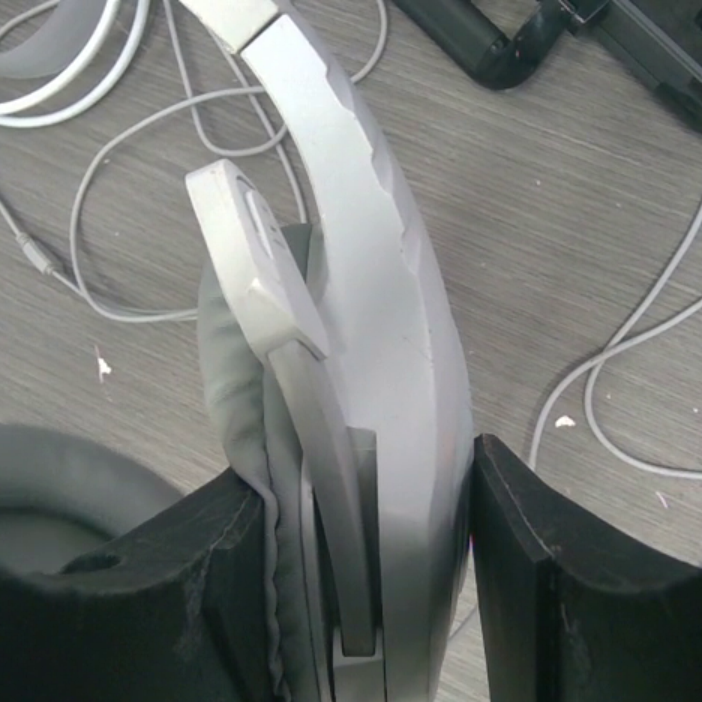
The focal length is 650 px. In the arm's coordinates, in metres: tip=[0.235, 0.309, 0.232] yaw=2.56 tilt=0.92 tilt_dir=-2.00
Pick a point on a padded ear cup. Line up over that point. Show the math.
Padded ear cup: at (240, 393)
Going straight down, the gripper lands at: (385, 446)
Gap right in the image ≈ -0.015 m
Gap up in the image ≈ 0.013 m
Image right, in the arm's axes = (cos(yaw), sin(yaw)) = (cos(2.56), sin(2.56)) = (-0.836, 0.549)
Image up, in the arm's axes = (-sin(yaw), cos(yaw)) = (-0.549, -0.836)
Move = gap right × image right + gap up × image up = -0.015 × (-0.836, 0.549) + 0.013 × (-0.549, -0.836) = (0.005, -0.019) m
New position = tip + move = (0.235, 0.309) + (0.005, -0.019) = (0.240, 0.290) m
Distance to move = √(0.005² + (-0.019)²) = 0.01965 m
Lined up already (within 0.02 m)? 0.01965 < 0.02, so yes
